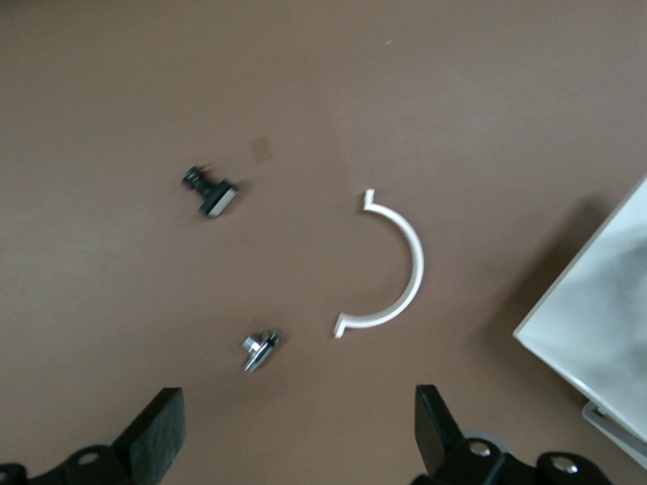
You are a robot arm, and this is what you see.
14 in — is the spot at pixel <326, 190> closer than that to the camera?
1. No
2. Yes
1.
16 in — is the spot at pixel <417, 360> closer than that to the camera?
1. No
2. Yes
1.
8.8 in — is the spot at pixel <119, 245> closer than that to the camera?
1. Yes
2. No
2.
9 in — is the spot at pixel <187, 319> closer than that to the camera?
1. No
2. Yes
1.
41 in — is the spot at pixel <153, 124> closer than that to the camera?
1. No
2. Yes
2.
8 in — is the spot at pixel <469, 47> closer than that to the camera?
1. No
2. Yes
1.
